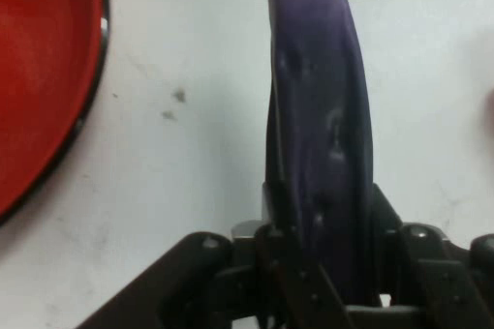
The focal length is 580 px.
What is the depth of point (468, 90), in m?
0.28
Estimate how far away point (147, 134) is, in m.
0.28
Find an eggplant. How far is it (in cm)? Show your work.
Pixel: (320, 119)
Edge pixels: (273, 92), (365, 89)
Size in the image = √((365 − 273)² + (92 − 89)²) = 92 px
Physical size ≈ 2.5 cm
Depth = focal length × physical size ÷ size in the image = 580 × 2.5 ÷ 92 = 15.8 cm
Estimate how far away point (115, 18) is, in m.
0.29
